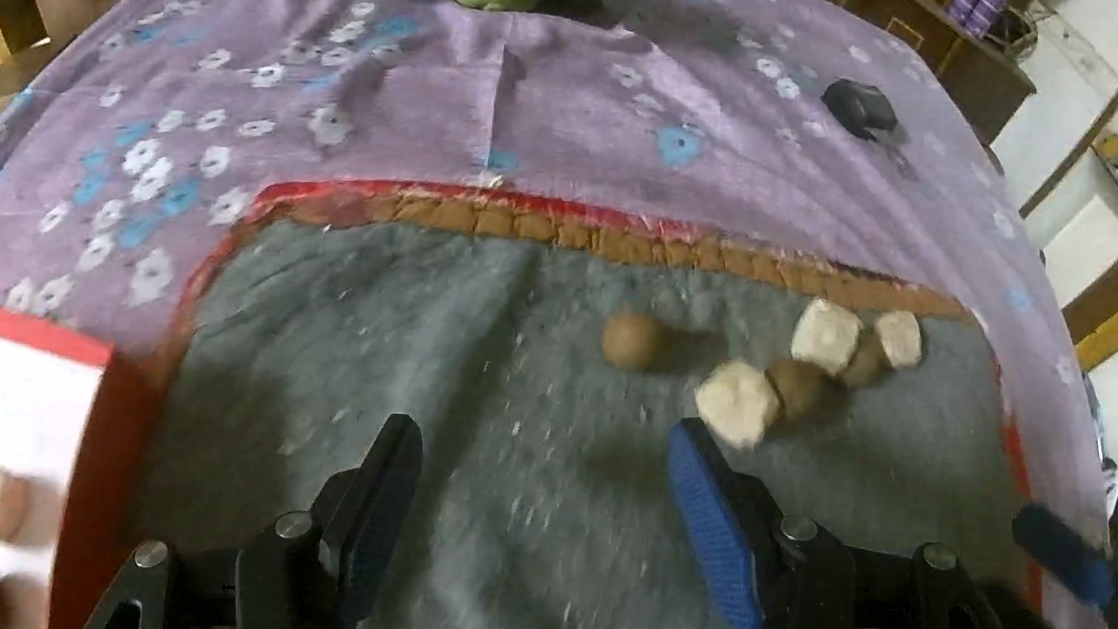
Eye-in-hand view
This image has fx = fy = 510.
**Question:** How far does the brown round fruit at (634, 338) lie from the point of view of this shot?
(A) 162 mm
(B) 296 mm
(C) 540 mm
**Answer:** A

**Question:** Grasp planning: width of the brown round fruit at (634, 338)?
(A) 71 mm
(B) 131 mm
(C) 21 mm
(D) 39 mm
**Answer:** C

